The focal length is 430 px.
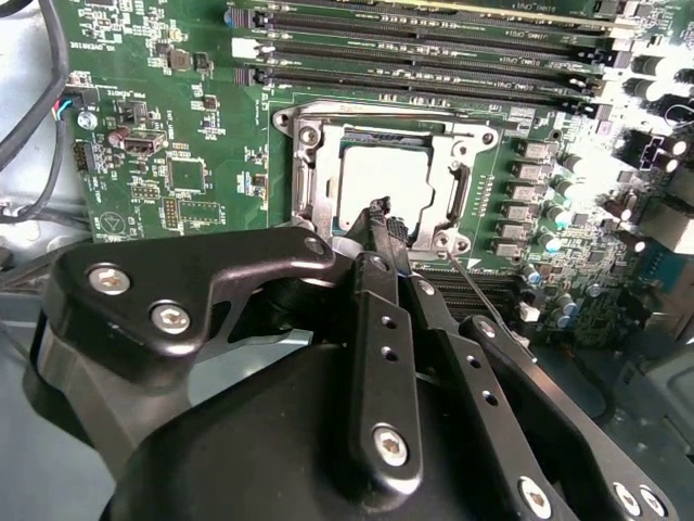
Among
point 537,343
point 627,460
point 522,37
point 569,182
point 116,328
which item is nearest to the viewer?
point 116,328

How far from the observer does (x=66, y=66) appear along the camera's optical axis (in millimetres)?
169

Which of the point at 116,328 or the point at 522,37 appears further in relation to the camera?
the point at 522,37

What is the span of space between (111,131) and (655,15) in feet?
0.784

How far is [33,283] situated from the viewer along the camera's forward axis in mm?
246

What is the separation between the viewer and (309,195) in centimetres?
20.3

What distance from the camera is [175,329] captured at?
7.0 cm

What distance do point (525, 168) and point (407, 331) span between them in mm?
139

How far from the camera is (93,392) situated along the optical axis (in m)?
0.068

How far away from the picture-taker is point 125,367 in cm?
6.8

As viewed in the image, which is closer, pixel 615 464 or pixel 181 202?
pixel 615 464

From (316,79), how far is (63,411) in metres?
0.153

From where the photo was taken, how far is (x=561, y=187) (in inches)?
8.14

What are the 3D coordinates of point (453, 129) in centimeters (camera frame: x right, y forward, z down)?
(4.9, 19.3, -5.8)

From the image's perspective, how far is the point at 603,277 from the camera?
23.7cm

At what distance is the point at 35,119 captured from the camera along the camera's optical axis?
0.517ft

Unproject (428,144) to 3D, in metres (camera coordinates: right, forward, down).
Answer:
(0.038, 0.195, -0.052)

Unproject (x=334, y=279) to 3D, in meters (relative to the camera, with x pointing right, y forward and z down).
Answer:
(-0.003, 0.114, 0.006)

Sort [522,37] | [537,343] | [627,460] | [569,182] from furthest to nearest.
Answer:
[537,343]
[569,182]
[522,37]
[627,460]

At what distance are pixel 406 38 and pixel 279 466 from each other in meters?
0.168

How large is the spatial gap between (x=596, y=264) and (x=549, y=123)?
87 mm

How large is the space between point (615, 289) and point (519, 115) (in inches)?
4.73

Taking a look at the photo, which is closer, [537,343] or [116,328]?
[116,328]
